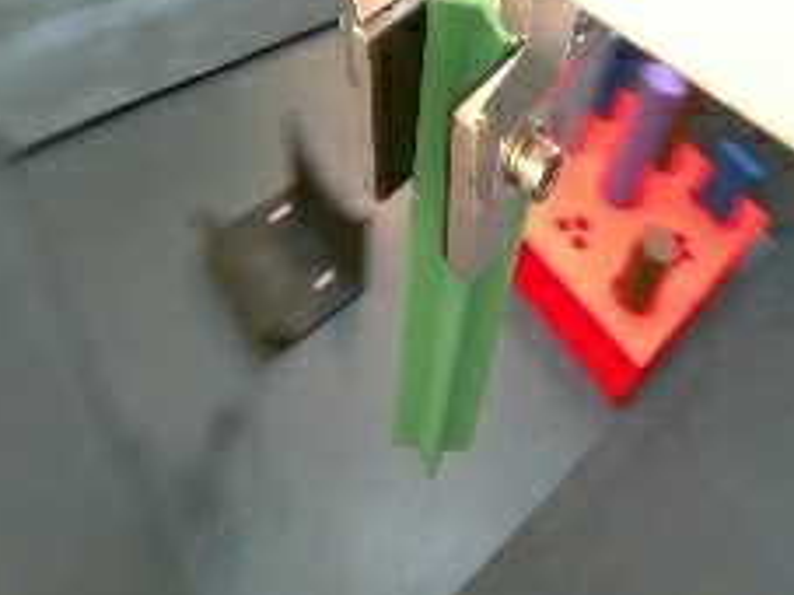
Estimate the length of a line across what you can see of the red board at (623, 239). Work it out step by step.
Physical span ≈ 23.3 cm
Endpoints: (554, 324), (697, 151)
Span in pixels = √((697 − 554)² + (324 − 151)²) = 224 px
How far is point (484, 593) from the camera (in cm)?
37.4
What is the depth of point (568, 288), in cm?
47.6
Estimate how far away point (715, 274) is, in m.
0.502
